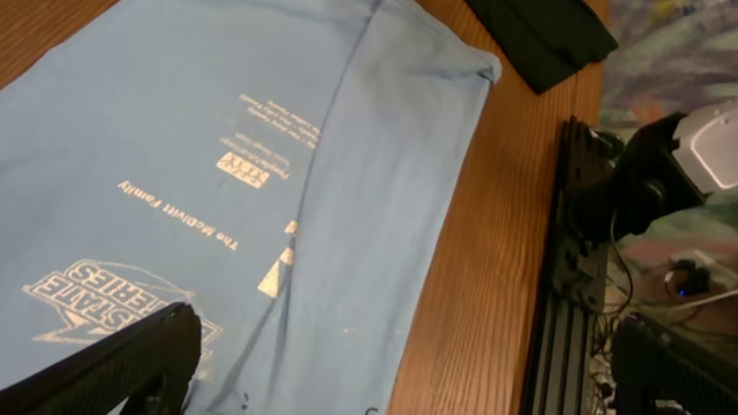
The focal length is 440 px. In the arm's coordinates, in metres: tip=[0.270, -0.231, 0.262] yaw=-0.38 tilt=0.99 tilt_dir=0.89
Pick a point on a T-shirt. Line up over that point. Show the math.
T-shirt: pixel (221, 147)
Going straight down, the gripper lands at: (250, 370)
Error right in the image ~ -0.052 m
Error up in the image ~ 0.173 m
Image right, in the arm's axes = (cos(yaw), sin(yaw)) = (cos(-0.38), sin(-0.38)) = (0.929, -0.371)
Image up, in the arm's axes = (-sin(yaw), cos(yaw)) = (0.371, 0.929)
Move = error right * image right + error up * image up = -0.052 * (0.929, -0.371) + 0.173 * (0.371, 0.929) = (0.016, 0.180) m
Target = tip + move = (0.270, -0.231) + (0.016, 0.180) = (0.286, -0.051) m
Length of the move = sqrt(0.016**2 + 0.180**2) = 0.181 m
Lined up already (within 0.02 m)? 0.181 >= 0.02, so no
